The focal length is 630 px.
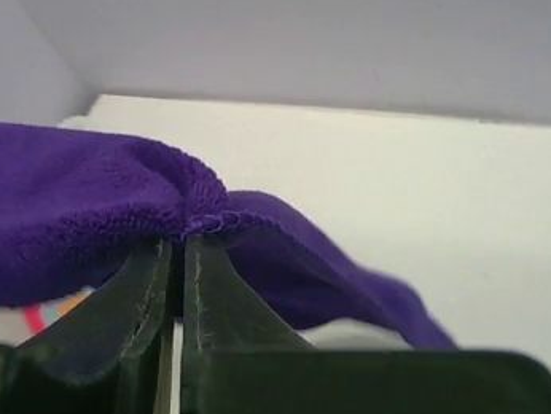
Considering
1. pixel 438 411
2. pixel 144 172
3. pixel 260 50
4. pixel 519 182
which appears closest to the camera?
pixel 438 411

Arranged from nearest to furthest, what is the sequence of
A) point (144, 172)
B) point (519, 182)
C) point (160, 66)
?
1. point (144, 172)
2. point (519, 182)
3. point (160, 66)

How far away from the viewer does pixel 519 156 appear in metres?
0.706

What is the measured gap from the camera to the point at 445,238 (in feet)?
2.229

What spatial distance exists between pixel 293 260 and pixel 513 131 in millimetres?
622

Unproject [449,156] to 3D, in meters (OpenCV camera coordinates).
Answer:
(0.195, -0.058, 0.732)

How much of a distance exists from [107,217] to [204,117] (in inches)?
29.98

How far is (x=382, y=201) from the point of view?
72.5cm

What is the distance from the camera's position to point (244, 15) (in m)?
0.712

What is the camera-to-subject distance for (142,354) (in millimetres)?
73

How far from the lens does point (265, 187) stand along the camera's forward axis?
2.573 feet

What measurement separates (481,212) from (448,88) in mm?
143

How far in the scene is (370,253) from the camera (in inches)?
27.32

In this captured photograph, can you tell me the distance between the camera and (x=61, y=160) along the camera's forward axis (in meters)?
0.166

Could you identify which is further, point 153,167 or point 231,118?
point 231,118

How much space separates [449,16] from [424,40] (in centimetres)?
4.4

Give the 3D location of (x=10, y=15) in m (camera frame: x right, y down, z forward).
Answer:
(-0.395, -0.285, 0.881)

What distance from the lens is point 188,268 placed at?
0.358 feet

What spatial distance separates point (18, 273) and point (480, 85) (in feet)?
2.086

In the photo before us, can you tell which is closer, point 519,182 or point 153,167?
point 153,167

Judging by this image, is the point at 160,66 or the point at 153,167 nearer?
the point at 153,167

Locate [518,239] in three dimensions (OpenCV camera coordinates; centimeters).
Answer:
(23.9, 3.1, 65.6)

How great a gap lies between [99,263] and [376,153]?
0.646 m
